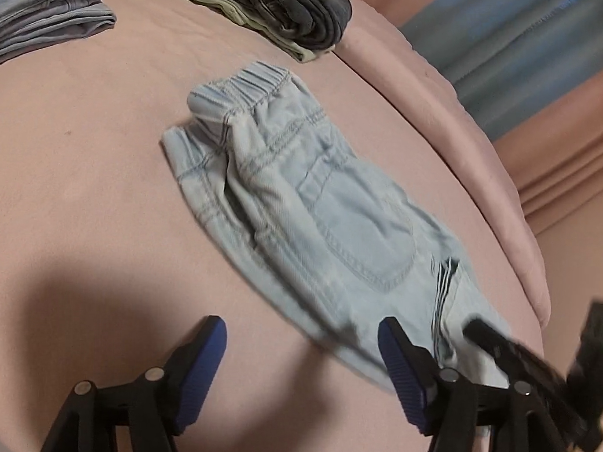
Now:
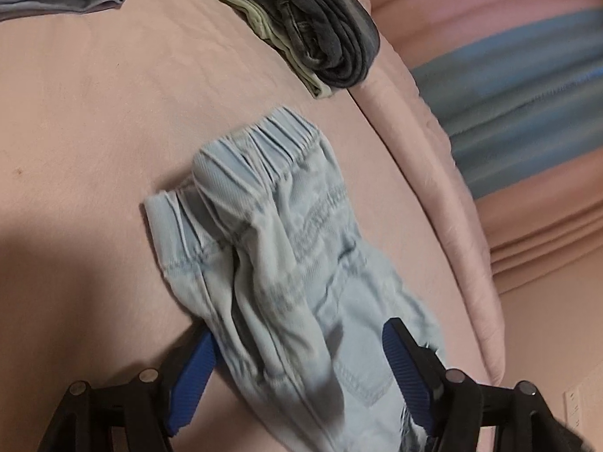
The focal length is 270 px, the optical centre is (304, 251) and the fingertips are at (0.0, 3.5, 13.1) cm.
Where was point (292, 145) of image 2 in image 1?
[266, 84]
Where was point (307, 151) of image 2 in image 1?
[279, 85]
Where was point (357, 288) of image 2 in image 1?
[344, 181]
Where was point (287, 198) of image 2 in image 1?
[264, 116]
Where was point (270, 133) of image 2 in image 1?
[247, 79]
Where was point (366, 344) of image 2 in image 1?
[365, 232]
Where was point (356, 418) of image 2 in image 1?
[366, 300]
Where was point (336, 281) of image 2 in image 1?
[316, 169]
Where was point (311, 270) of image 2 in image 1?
[288, 158]
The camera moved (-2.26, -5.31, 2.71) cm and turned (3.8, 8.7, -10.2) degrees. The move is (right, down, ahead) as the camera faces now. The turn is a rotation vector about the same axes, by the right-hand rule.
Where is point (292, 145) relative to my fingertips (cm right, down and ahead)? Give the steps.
In image 1: (266, 84)
Lens distortion: too large to triangulate
Depth ≈ 12.5 cm
Right of the camera ≈ -0.6 cm
Down from the camera ≈ -5.2 cm
Offset = (right, down, depth) - fingertips = (-0.6, -5.2, 12.5) - (0.0, 3.5, 13.1) = (-0.6, -8.7, -0.6) cm
Between the fingers? no
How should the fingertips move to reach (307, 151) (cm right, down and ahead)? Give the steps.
In image 1: (279, 85)
Lens distortion: too large to triangulate
Depth ≈ 13.3 cm
Right of the camera ≈ 0.2 cm
Down from the camera ≈ -5.2 cm
Offset = (right, down, depth) - fingertips = (0.2, -5.2, 13.3) - (0.0, 3.5, 13.1) = (0.2, -8.7, 0.2) cm
Between the fingers? no
